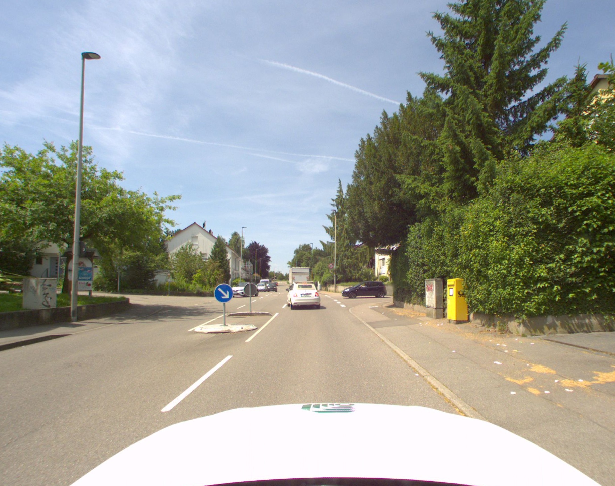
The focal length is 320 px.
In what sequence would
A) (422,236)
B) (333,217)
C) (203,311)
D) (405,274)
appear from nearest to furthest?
(422,236) → (405,274) → (203,311) → (333,217)

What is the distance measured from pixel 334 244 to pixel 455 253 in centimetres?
3642

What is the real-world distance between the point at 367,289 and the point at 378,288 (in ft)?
3.10

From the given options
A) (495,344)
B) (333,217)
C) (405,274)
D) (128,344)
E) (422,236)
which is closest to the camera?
(495,344)

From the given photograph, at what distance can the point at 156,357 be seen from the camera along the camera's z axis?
6620 millimetres

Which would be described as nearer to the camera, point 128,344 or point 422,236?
point 128,344

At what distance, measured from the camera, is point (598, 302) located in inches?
272

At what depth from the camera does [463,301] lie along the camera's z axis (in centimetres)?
869

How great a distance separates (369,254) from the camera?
4150cm

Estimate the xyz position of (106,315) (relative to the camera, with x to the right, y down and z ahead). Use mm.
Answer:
(-8688, 3168, 14298)

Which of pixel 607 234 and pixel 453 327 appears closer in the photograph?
pixel 607 234

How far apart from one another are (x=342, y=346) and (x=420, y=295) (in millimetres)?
6657

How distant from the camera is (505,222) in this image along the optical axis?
772 cm

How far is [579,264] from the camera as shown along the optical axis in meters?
6.89

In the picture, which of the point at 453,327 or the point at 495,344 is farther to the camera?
the point at 453,327

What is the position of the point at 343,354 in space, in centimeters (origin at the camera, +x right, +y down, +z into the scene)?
(75, 227, 643)

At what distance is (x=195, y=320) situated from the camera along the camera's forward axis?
44.5 ft

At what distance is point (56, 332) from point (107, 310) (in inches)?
187

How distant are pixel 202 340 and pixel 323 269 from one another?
149 ft

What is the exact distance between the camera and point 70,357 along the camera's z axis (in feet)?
22.8

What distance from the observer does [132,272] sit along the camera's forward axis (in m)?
31.1

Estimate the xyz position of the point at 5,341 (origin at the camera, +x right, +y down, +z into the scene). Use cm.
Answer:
(-746, 244, 821)

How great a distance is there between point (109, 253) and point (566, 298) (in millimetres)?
20899
